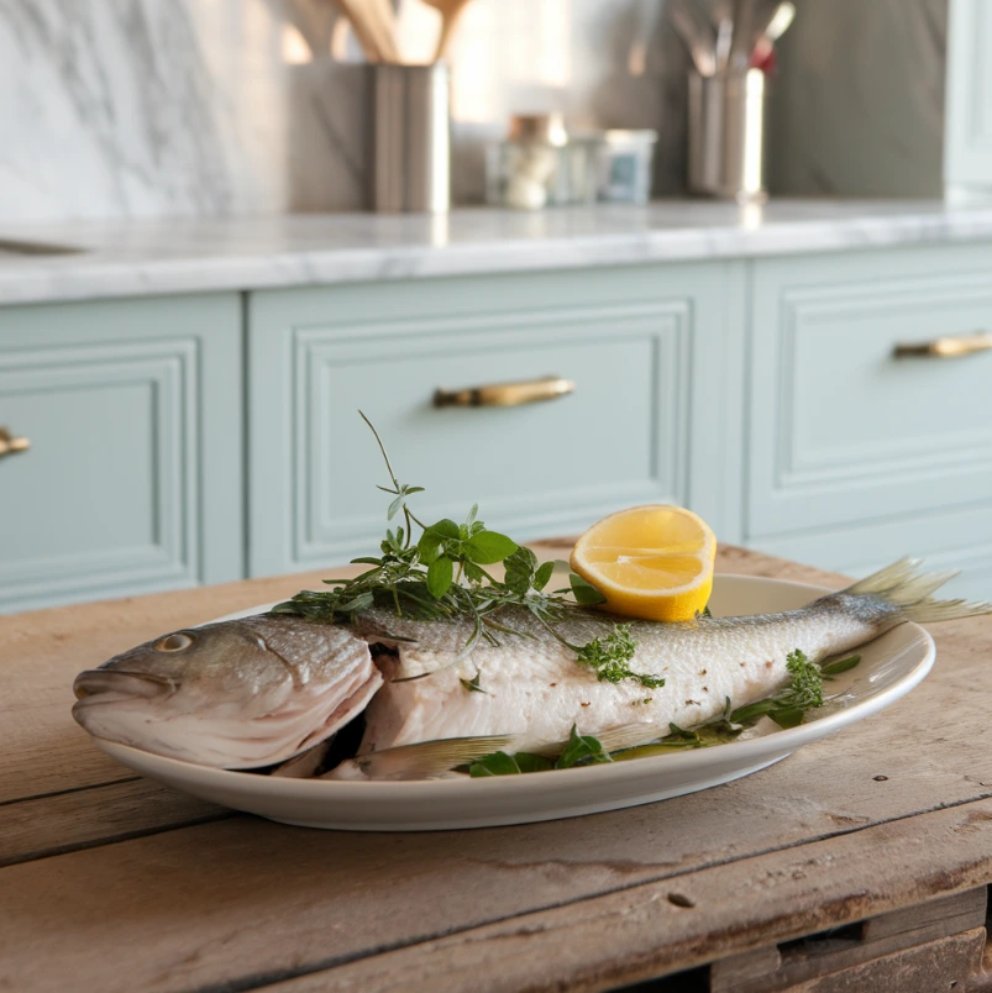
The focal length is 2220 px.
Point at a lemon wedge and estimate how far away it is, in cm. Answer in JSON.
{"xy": [649, 562], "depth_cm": 106.4}
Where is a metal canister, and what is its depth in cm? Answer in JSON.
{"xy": [410, 138], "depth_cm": 237.5}
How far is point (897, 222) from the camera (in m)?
2.220
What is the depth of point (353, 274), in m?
1.851
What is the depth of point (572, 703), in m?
0.965
